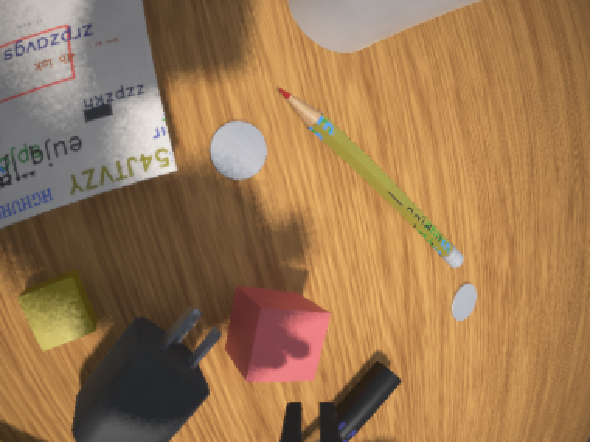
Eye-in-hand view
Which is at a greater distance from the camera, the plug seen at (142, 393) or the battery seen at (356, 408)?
the battery
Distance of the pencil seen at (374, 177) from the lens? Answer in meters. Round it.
0.16 m
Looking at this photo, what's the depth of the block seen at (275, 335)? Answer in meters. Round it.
0.13 m
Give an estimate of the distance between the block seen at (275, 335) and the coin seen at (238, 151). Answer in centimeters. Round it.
7 cm
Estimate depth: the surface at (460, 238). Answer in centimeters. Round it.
21 cm
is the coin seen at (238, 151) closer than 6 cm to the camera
no
